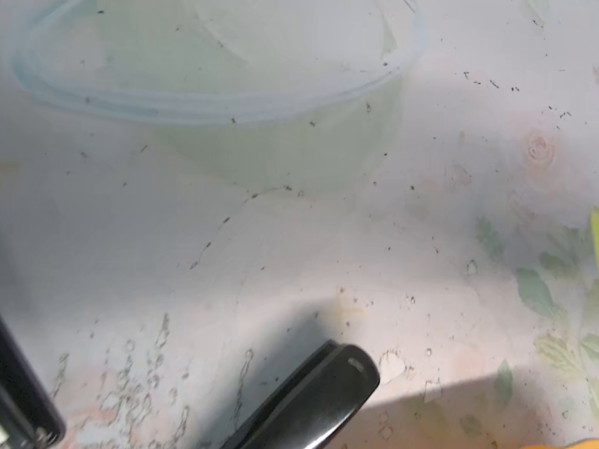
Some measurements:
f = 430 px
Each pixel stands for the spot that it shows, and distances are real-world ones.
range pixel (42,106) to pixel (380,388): 23.4 cm
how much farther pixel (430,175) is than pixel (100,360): 8.0 cm
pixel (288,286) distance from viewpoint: 27.1 cm
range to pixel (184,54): 29.3 cm
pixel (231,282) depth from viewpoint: 26.4 cm
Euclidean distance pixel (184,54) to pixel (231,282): 13.3 cm
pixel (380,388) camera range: 26.8 cm
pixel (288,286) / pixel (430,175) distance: 13.5 cm
